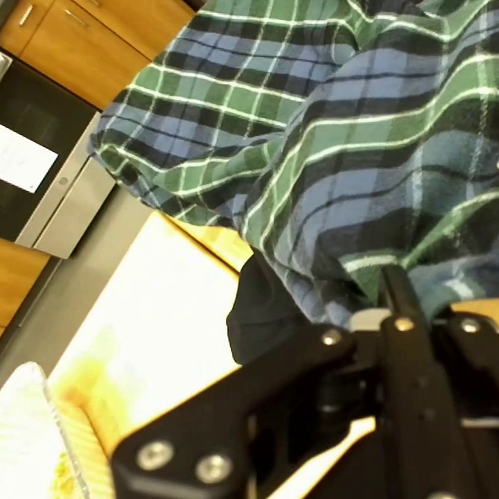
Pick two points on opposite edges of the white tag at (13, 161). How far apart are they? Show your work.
True size ≈ 22.6 cm
Edge pixels: (4, 180), (25, 137)
Apparent size = √((25 - 4)² + (180 - 137)²) = 48 px
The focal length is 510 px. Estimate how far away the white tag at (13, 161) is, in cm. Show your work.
Distance from the camera = focal length × true size / apparent size = 510 × 22.6 / 48 = 240.1 cm
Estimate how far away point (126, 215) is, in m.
2.641
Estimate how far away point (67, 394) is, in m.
0.686
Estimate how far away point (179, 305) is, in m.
0.608
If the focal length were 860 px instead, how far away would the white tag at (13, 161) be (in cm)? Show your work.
Distance from the camera = focal length × true size / apparent size = 860 × 22.6 / 48 = 404.9 cm
